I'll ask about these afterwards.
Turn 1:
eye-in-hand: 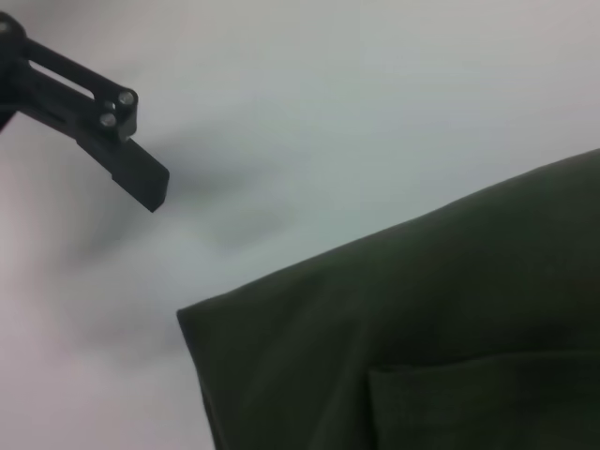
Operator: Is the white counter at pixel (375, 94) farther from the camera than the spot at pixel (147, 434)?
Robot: Yep.
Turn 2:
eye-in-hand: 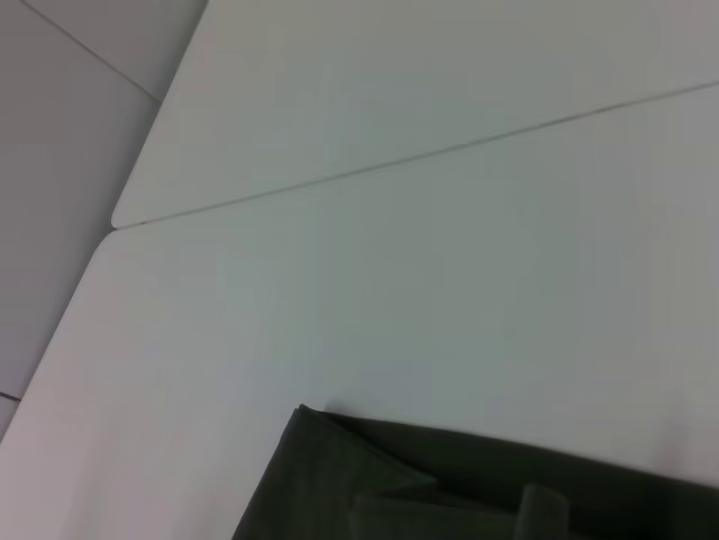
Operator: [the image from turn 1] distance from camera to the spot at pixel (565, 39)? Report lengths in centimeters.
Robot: 31.6
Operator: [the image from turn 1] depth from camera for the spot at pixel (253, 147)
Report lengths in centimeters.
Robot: 30.3
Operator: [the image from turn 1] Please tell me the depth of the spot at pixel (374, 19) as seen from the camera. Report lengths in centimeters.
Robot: 32.8
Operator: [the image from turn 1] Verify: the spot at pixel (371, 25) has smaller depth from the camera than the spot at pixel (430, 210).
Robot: Nope.
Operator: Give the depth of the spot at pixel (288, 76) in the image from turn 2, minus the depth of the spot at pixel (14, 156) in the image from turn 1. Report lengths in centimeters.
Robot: 35.1
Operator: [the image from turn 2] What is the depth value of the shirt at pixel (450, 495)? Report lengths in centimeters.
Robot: 30.8
